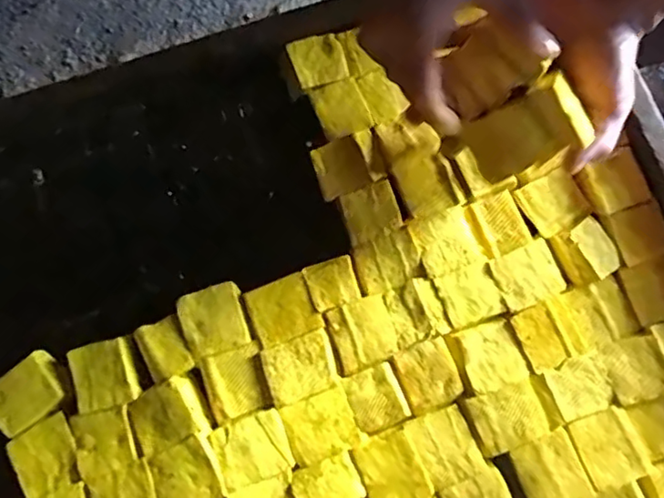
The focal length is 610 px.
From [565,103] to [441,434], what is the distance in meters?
0.24

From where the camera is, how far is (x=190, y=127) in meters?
0.53

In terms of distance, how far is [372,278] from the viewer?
0.46 m

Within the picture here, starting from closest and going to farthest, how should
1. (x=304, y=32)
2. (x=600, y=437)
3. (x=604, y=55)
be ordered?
(x=604, y=55)
(x=600, y=437)
(x=304, y=32)

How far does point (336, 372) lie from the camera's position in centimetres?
44.3

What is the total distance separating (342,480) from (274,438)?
0.05 metres

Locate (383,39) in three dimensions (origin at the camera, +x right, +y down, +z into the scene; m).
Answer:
(0.033, -0.132, 0.374)

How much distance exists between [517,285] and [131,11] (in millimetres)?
926

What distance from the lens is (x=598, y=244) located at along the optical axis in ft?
1.50

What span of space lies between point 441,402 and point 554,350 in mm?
90

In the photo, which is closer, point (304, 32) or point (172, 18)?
point (304, 32)

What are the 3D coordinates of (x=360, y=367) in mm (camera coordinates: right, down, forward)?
(21, 84, 447)

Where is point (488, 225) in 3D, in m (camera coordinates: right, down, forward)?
(0.120, -0.019, 0.466)

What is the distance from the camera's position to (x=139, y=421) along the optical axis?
43.8 cm

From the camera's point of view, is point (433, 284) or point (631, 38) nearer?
point (631, 38)

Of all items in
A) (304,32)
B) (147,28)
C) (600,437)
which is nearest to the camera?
(600,437)

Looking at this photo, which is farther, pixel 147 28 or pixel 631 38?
pixel 147 28

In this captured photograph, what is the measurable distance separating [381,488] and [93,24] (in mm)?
981

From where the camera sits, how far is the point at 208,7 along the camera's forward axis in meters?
1.08

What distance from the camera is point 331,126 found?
0.48 metres

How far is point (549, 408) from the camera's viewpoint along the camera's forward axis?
435mm

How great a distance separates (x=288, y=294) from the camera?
454 millimetres

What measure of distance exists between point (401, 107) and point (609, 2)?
0.17m
